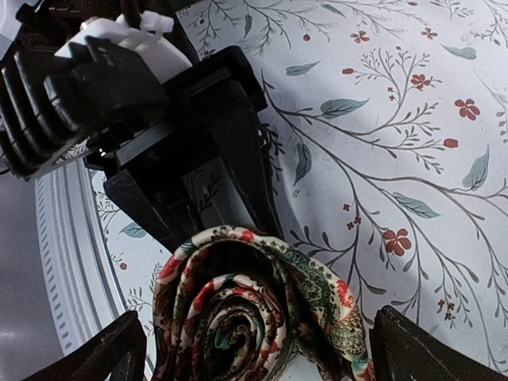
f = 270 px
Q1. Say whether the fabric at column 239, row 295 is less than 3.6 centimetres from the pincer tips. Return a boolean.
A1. true

